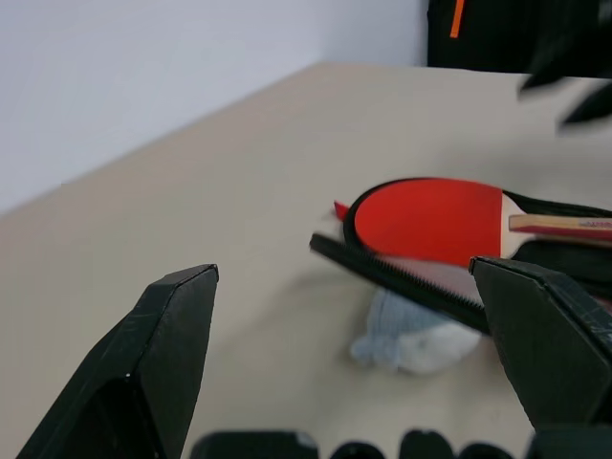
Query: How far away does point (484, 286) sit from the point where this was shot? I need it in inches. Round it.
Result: 4 inches
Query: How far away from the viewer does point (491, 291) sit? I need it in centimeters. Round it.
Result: 10 centimeters
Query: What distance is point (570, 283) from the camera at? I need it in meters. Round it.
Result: 0.08 meters
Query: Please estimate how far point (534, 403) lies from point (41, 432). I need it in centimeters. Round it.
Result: 9 centimeters
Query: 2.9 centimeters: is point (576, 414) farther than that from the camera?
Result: Yes
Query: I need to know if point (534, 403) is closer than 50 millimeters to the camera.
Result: No
